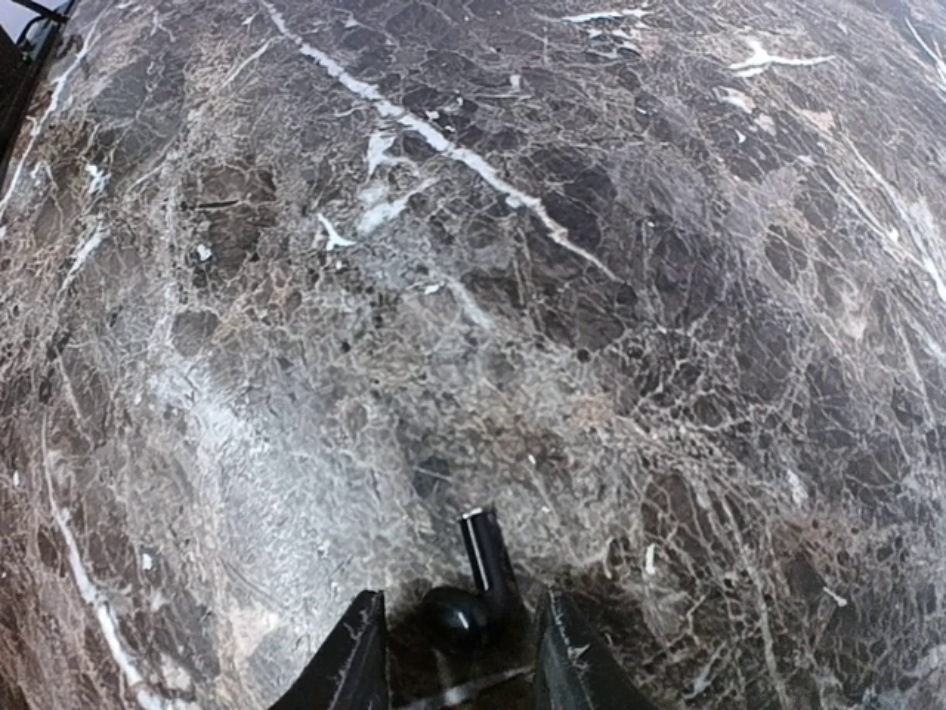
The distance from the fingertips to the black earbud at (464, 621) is 0.2 cm.
